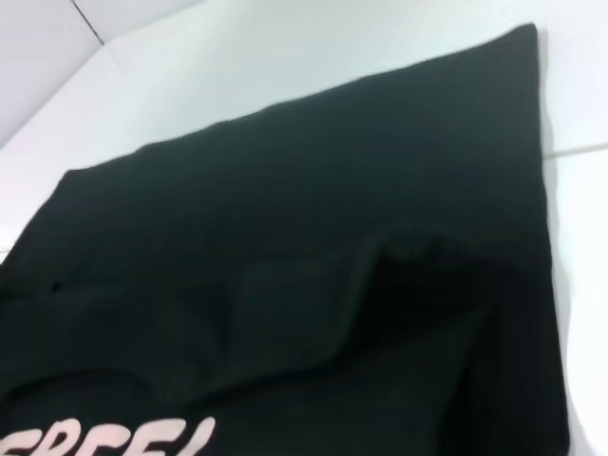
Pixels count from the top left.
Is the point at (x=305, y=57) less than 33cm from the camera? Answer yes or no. no
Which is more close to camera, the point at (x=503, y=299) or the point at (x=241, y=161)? Looks like the point at (x=503, y=299).
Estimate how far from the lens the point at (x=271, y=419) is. Around 29.5cm.
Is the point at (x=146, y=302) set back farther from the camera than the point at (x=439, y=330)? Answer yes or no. yes
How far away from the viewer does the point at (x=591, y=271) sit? I'd say 27.7cm.
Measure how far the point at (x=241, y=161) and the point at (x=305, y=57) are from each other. Close to 17.7cm.
